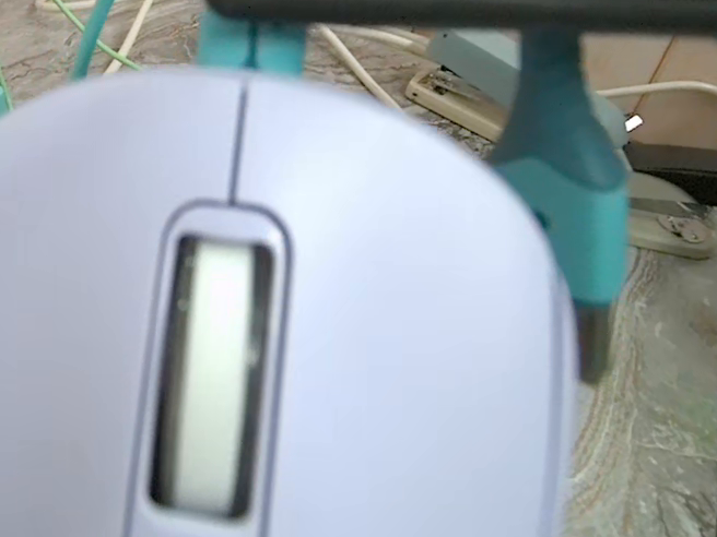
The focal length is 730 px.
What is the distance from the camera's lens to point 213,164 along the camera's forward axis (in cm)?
6.2

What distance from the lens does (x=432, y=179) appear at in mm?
67

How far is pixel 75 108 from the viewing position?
2.45 inches

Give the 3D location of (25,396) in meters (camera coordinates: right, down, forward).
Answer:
(-0.028, 0.010, 0.059)

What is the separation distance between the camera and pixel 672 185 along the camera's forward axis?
503 mm

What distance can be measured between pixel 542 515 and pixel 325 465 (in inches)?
0.73

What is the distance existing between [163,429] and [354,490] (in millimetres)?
15

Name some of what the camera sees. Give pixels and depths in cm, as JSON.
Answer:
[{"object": "wireless mouse", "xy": [221, 428], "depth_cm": 6.0}]

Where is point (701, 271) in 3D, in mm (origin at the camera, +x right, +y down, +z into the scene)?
(199, -5, 521)

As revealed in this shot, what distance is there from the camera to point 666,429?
0.43 meters

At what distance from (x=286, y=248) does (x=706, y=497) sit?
0.39 metres

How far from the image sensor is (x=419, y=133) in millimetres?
68

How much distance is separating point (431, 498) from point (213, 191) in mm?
28

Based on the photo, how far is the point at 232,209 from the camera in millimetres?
62

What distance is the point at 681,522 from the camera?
0.40 meters
